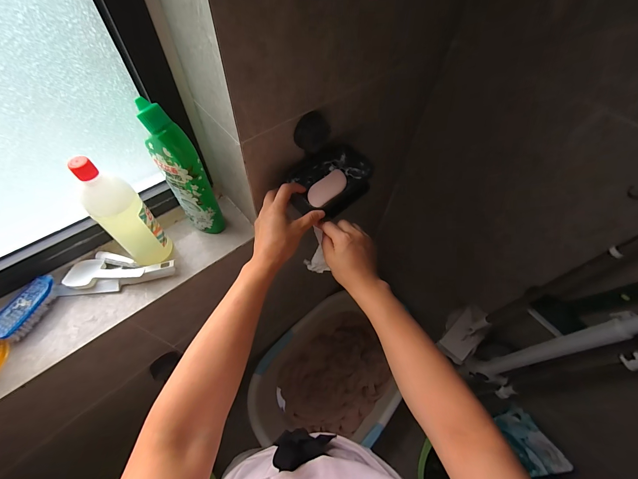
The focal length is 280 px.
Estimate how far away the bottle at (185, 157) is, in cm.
44.0
